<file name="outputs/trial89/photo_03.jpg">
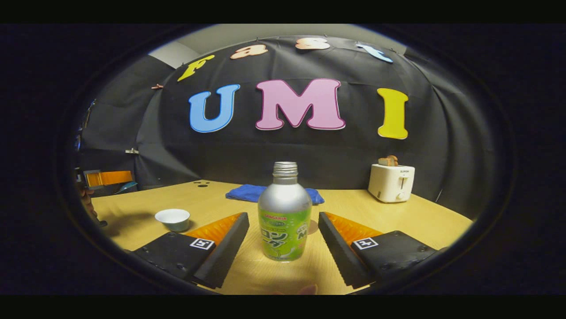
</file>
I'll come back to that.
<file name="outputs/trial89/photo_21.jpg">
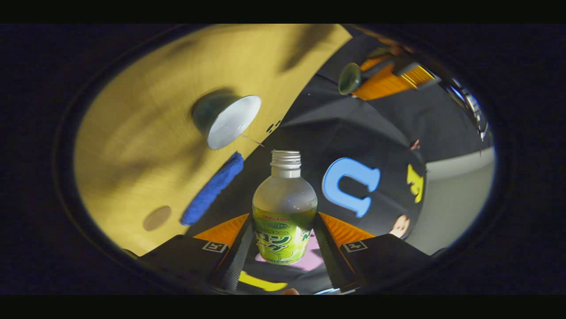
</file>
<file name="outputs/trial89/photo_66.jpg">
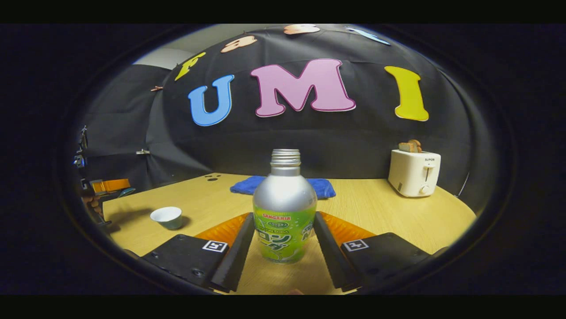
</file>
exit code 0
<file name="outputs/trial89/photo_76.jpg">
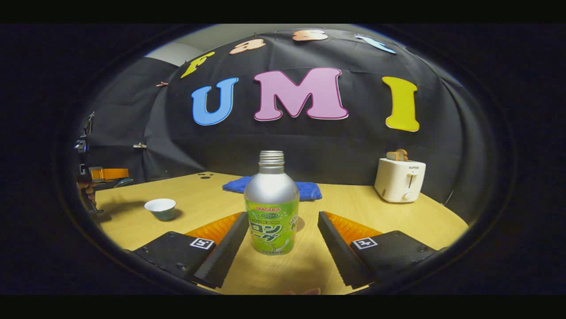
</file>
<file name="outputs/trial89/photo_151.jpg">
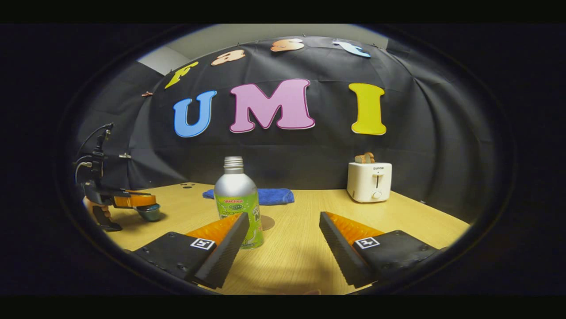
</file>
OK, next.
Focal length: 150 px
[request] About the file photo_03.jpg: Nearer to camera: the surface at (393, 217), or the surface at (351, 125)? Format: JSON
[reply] {"estimate": "surface at (393, 217)"}
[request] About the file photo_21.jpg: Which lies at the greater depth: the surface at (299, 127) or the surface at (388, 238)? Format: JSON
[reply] {"estimate": "surface at (299, 127)"}
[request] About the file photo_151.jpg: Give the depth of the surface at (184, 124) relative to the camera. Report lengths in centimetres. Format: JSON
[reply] {"estimate_cm": 64.4}
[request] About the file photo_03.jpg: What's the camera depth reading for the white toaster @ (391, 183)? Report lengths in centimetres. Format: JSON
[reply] {"estimate_cm": 36.4}
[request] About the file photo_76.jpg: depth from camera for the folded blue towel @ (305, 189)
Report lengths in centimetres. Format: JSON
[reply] {"estimate_cm": 46.8}
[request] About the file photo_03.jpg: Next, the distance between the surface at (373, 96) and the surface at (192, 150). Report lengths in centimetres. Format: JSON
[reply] {"estimate_cm": 99.2}
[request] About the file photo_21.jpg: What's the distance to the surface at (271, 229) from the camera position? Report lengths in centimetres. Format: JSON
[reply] {"estimate_cm": 11.3}
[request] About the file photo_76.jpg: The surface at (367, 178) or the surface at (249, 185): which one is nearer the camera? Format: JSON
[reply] {"estimate": "surface at (249, 185)"}
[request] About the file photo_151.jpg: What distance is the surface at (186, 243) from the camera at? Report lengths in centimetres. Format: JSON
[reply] {"estimate_cm": 6.4}
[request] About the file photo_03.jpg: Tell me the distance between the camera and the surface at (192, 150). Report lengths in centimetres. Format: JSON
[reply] {"estimate_cm": 68.5}
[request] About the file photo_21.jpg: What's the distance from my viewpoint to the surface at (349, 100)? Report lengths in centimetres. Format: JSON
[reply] {"estimate_cm": 49.6}
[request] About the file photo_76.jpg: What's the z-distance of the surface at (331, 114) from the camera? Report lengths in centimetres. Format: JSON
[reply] {"estimate_cm": 50.4}
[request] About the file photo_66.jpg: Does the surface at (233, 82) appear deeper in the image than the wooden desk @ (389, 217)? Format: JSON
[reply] {"estimate": true}
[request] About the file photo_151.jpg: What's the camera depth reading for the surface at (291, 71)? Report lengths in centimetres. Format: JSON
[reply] {"estimate_cm": 54.3}
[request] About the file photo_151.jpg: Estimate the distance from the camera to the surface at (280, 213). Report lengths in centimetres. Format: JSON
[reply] {"estimate_cm": 37.4}
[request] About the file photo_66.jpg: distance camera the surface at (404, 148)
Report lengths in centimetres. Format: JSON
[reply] {"estimate_cm": 32.3}
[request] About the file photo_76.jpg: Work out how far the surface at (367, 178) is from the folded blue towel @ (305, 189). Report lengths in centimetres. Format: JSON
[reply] {"estimate_cm": 29.6}
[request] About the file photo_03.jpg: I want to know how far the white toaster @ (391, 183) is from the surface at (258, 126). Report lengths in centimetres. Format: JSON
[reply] {"estimate_cm": 59.3}
